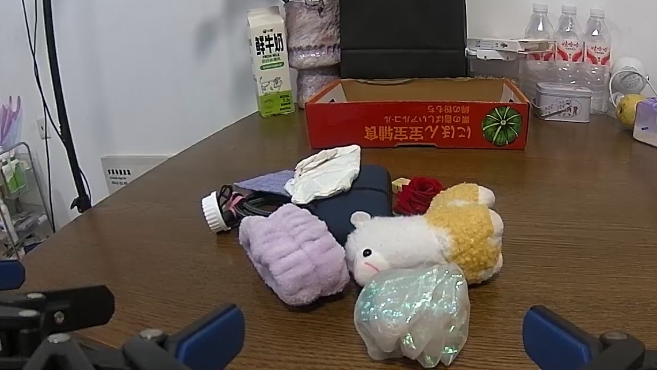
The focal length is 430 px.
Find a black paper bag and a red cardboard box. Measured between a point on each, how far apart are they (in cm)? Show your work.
Black paper bag: at (401, 3), depth: about 75.9 cm
Red cardboard box: at (446, 112), depth: about 58.7 cm
Gap in the image plane: about 26.6 cm
Depth gap = 75.9 - 58.7 = 17.2 cm
Distance = sqrt(gap in the image plane^2 + depth gap^2) = sqrt(26.6^2 + 17.2^2) = 31.7 cm
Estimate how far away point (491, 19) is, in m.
0.828
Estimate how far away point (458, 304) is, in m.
0.222
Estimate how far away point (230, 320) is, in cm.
11.7
